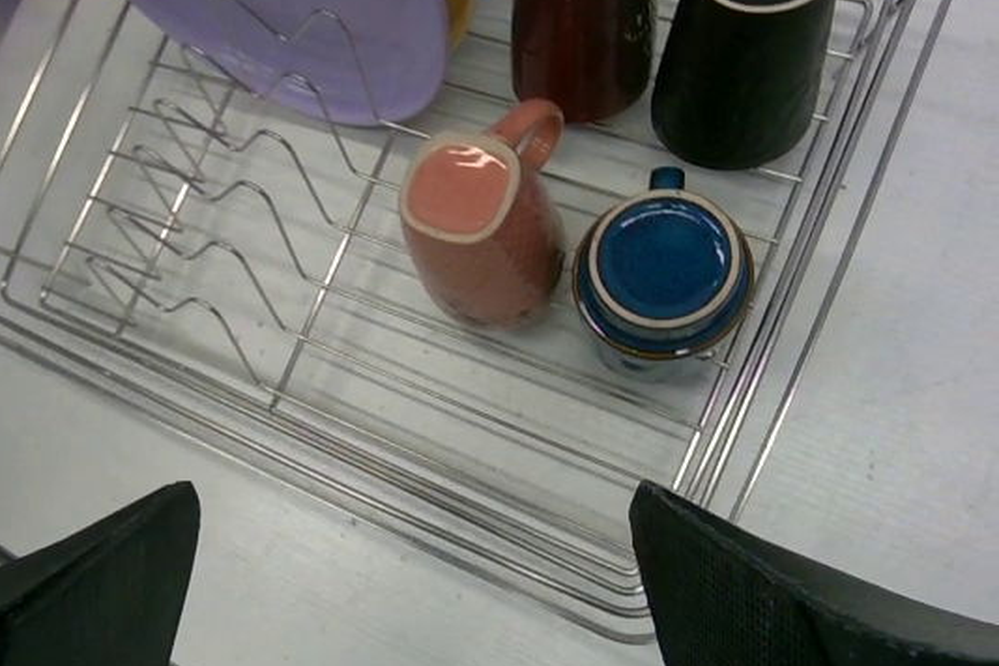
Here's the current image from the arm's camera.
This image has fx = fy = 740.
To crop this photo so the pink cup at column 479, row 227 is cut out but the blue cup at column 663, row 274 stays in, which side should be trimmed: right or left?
left
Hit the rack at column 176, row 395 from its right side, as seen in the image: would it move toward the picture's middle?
no
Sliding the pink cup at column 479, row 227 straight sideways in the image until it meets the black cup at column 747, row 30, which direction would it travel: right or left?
right
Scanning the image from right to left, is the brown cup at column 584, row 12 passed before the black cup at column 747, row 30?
no
